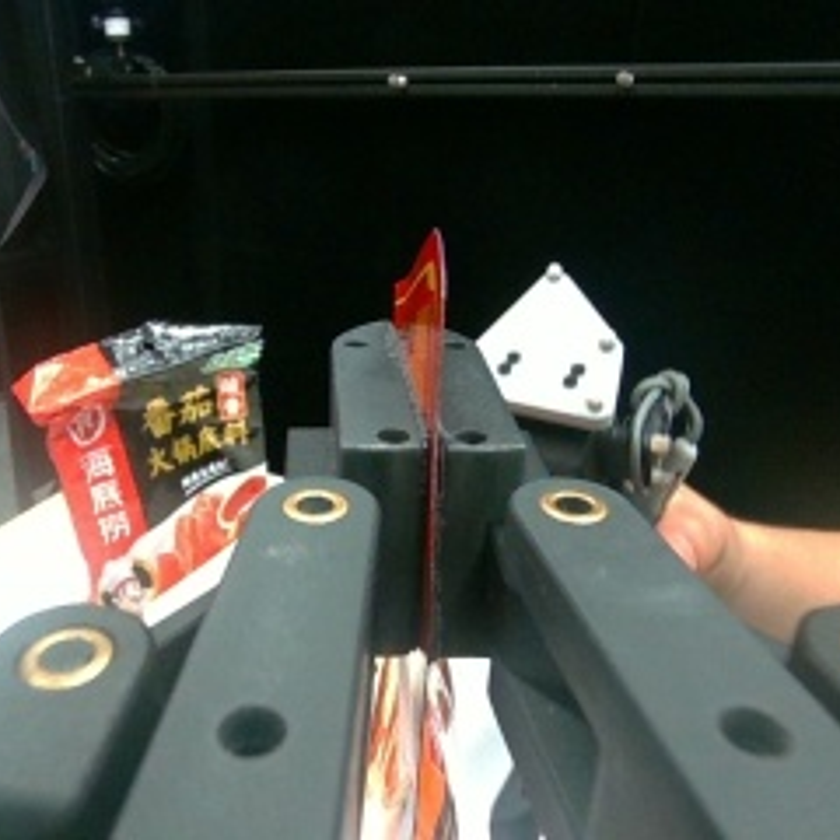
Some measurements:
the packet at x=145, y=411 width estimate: 0.135 metres
